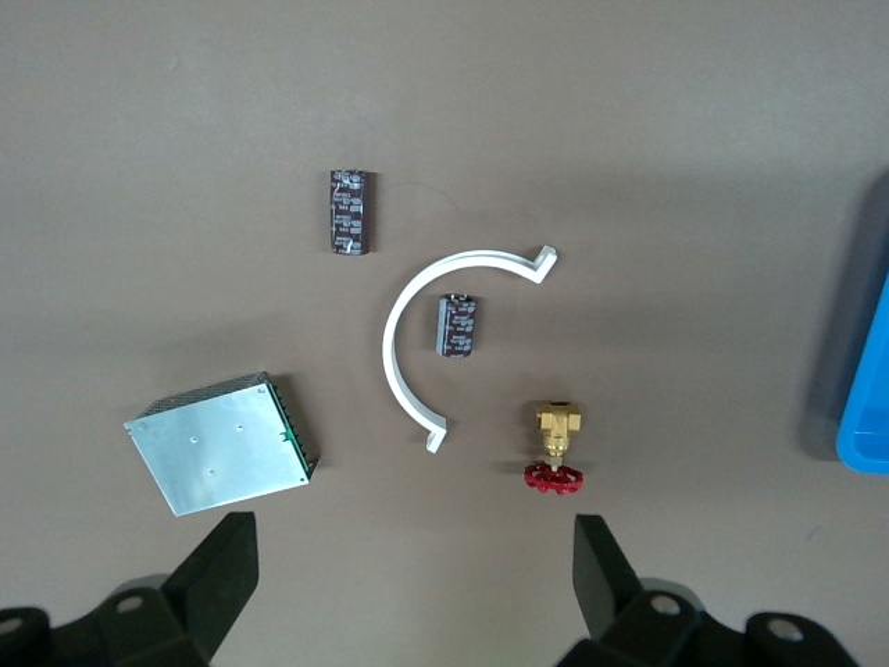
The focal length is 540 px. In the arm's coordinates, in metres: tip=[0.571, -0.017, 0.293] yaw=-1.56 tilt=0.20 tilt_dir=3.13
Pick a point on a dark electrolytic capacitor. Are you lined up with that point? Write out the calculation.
Dark electrolytic capacitor: pixel (454, 306)
Where the gripper would land: (436, 315)
Gap right in the picture ≈ 0.015 m
Gap up in the picture ≈ 0.009 m
Picture right, in the arm's axes = (cos(yaw), sin(yaw)) = (cos(-1.56), sin(-1.56)) = (0.011, -1.000)
Picture up, in the arm's axes = (-sin(yaw), cos(yaw)) = (1.000, 0.011)
Move = gap right · picture right + gap up · picture up = 0.015 · (0.011, -1.000) + 0.009 · (1.000, 0.011) = (0.009, -0.015) m
Target = tip + move = (0.571, -0.017) + (0.009, -0.015) = (0.580, -0.032) m
Distance to move = √(0.009² + (-0.015)²) = 0.017 m
Lined up (within 0.02 m)? 0.017 < 0.02, so yes
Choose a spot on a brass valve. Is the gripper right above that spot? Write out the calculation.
Brass valve: pixel (557, 417)
Where the gripper would land: (436, 315)
Gap right in the picture ≈ 0.100 m
Gap up in the picture ≈ -0.092 m
Picture right, in the arm's axes = (cos(yaw), sin(yaw)) = (cos(-1.56), sin(-1.56)) = (0.011, -1.000)
Picture up, in the arm's axes = (-sin(yaw), cos(yaw)) = (1.000, 0.011)
Move = gap right · picture right + gap up · picture up = 0.100 · (0.011, -1.000) + (-0.092) · (1.000, 0.011) = (-0.091, -0.101) m
Target = tip + move = (0.571, -0.017) + (-0.091, -0.101) = (0.480, -0.118) m
Distance to move = √((-0.091)² + (-0.101)²) = 0.136 m
Lined up (within 0.02 m)? 0.136 ≥ 0.02, so no
